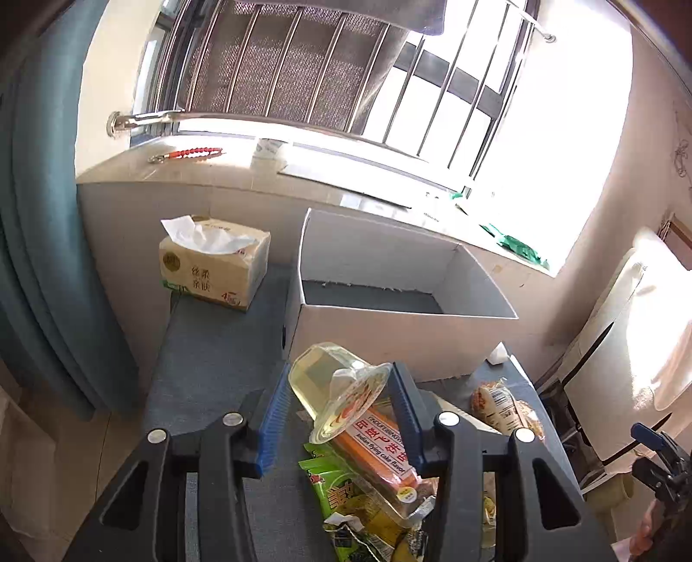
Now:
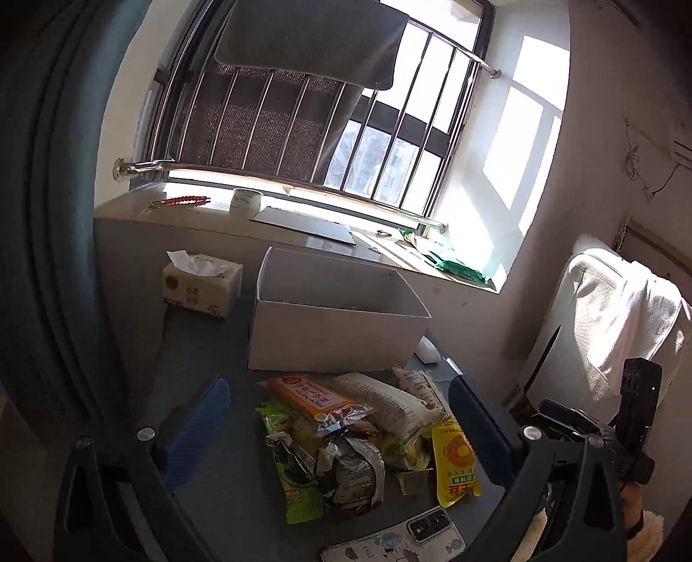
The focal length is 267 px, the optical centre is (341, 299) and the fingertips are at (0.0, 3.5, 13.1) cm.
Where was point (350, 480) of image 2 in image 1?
out of view
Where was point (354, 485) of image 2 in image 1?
out of view
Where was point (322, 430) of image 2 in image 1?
[411, 517]
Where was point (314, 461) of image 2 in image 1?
[393, 550]
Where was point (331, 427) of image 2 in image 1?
[421, 509]
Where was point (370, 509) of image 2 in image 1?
out of view
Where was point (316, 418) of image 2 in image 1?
[401, 497]
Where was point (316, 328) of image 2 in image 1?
[380, 337]
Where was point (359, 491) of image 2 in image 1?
out of view
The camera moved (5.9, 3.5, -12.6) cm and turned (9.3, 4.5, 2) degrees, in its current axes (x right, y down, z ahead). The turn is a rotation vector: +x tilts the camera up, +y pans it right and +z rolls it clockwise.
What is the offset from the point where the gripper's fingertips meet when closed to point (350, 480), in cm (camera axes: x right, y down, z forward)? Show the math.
Match in image 1: out of view, so can't triangulate
Depth ≈ 18.9 cm
Right of the camera ≈ 0.8 cm
Down from the camera ≈ 15.5 cm
Offset = (right, down, depth) - fingertips = (0.8, 15.5, 18.9) - (0.0, 3.5, 13.1) = (0.8, 12.0, 5.8) cm
Is that point where the fingertips would close? no
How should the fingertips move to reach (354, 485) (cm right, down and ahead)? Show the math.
Match in image 1: out of view, so can't triangulate
Depth ≈ 18.9 cm
Right of the camera ≈ 1.2 cm
Down from the camera ≈ 16.1 cm
Offset = (right, down, depth) - fingertips = (1.2, 16.1, 18.9) - (0.0, 3.5, 13.1) = (1.2, 12.6, 5.8) cm
Is that point where the fingertips would close? no
